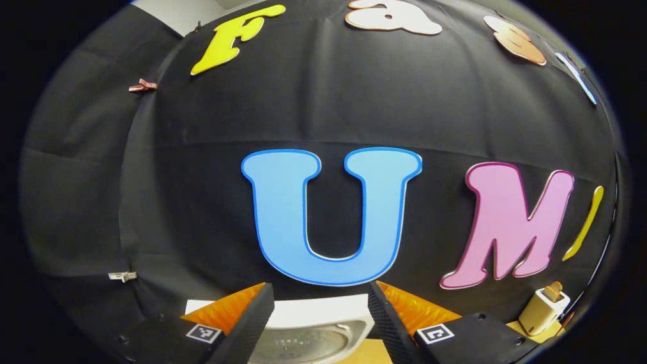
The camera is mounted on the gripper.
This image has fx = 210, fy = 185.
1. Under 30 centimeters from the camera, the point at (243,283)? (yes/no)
no
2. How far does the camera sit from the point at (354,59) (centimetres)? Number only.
33.8
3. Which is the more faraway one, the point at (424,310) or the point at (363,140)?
point at (363,140)
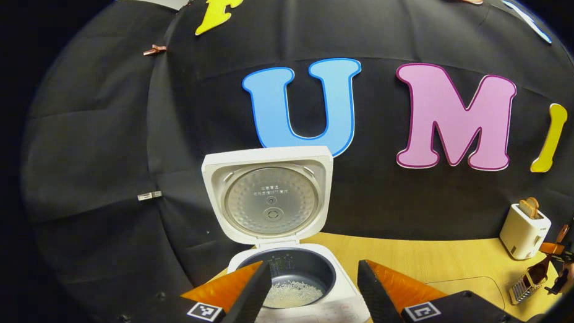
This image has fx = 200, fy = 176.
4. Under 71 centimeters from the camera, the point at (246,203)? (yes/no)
yes
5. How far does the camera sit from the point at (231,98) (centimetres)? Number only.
57.8
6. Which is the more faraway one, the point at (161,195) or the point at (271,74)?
point at (161,195)
